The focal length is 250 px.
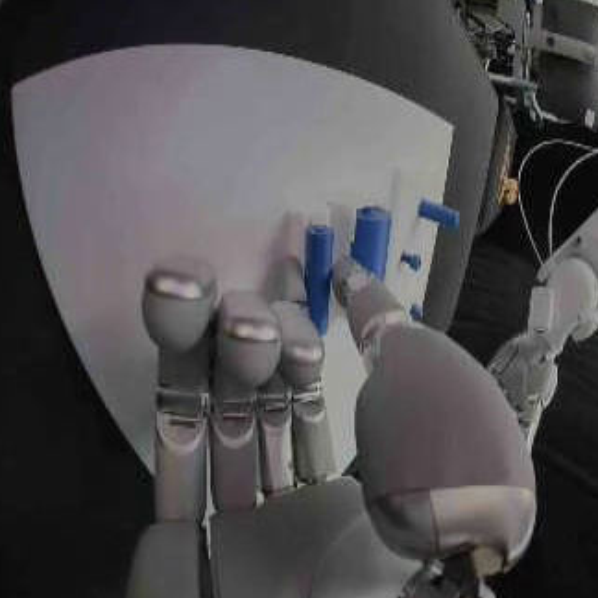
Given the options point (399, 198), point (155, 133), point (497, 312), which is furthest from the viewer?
point (497, 312)

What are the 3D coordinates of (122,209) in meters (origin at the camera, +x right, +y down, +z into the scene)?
(-0.066, -0.028, 0.079)

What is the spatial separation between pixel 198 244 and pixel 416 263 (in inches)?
7.85

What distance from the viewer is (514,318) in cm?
132.4

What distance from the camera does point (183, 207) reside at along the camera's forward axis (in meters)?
0.097

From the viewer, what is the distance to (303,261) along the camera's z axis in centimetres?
15.0

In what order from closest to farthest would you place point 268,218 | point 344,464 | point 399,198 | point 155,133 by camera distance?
1. point 155,133
2. point 268,218
3. point 399,198
4. point 344,464

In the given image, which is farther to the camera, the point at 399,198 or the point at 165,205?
the point at 399,198

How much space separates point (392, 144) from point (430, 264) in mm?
222

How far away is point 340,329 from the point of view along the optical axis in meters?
0.204

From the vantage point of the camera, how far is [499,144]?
3.185ft

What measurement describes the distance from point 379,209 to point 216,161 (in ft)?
0.343

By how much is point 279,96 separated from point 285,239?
0.060m

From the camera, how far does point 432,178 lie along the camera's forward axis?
256 mm

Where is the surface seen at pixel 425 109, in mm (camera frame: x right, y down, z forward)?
(120, -158, 206)

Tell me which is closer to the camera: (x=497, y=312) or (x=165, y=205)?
(x=165, y=205)

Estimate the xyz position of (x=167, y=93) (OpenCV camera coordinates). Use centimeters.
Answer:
(-5.1, -6.3, 7.7)

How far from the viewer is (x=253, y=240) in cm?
12.6

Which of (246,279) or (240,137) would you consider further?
(246,279)

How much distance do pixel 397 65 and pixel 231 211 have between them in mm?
170

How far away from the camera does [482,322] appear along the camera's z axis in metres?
1.313

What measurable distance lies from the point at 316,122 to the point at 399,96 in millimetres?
99

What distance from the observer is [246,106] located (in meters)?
0.101
